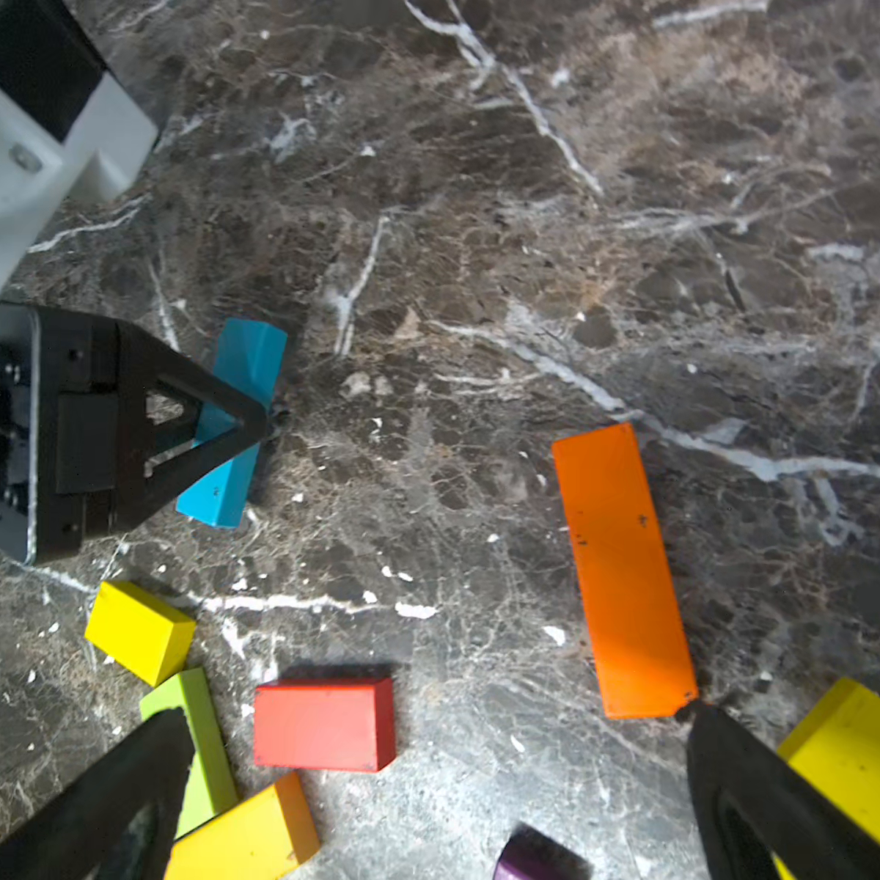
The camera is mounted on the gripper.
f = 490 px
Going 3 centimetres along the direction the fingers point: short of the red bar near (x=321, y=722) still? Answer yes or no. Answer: yes
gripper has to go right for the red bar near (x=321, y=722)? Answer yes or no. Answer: no
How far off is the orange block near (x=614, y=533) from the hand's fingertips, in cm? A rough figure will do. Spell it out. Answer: ten centimetres
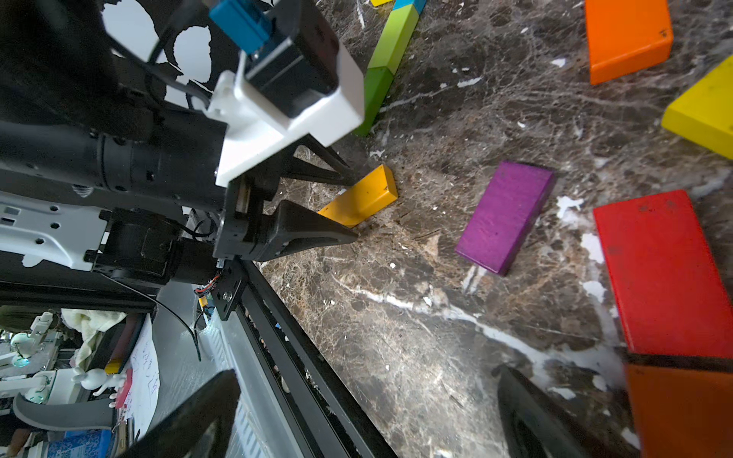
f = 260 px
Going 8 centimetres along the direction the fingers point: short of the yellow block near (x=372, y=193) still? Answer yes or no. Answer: yes
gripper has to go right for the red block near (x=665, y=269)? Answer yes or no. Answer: yes
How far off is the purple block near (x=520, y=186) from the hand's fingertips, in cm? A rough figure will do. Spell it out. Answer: thirteen centimetres
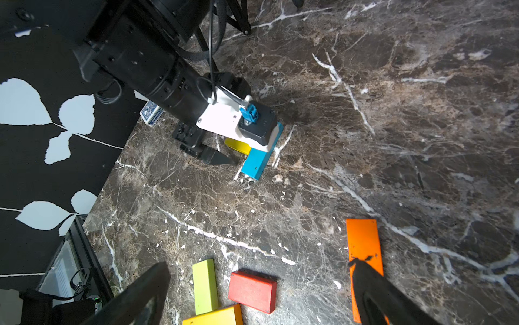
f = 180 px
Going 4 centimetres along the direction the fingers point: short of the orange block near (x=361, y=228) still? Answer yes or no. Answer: yes
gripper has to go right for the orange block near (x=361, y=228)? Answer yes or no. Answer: yes
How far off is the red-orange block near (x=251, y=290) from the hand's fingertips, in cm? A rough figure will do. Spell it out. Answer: sixteen centimetres
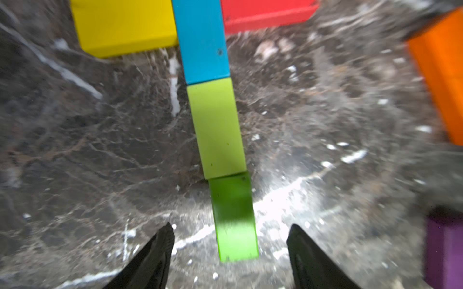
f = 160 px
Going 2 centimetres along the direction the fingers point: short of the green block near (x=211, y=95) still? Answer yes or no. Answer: yes
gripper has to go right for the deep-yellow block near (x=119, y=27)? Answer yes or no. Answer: no
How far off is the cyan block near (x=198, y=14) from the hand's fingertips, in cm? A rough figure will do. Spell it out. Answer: twelve centimetres
